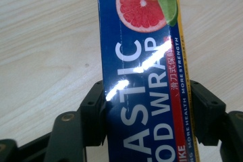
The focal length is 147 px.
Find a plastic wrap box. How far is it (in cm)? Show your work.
Position in the image: (144, 101)
Endpoints: (103, 84), (187, 77)
Apparent span = √((187 − 103)² + (84 − 77)²) = 84 px
Physical span ≈ 4.1 cm
Depth = focal length × physical span / apparent span = 147 × 4.1 / 84 = 7.2 cm
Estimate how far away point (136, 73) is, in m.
0.07
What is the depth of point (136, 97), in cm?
7.0
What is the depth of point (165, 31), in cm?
7.4
